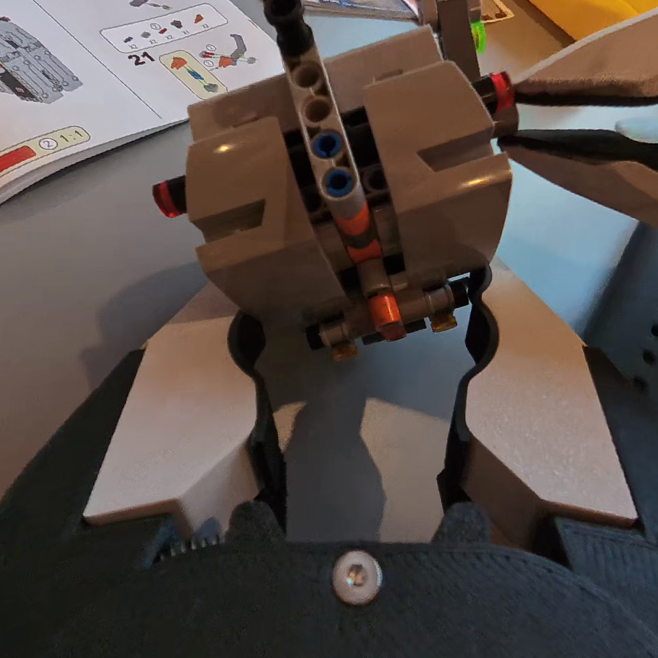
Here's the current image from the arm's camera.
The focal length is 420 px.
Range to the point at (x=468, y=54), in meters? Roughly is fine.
0.09 m
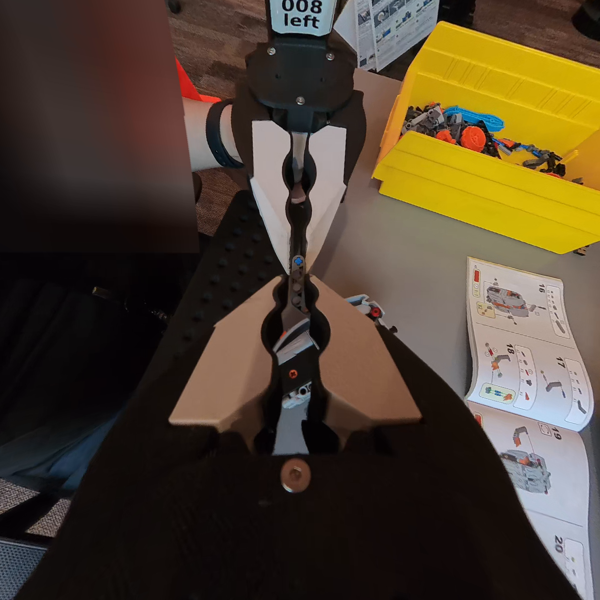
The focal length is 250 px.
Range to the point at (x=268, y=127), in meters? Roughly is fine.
0.17 m
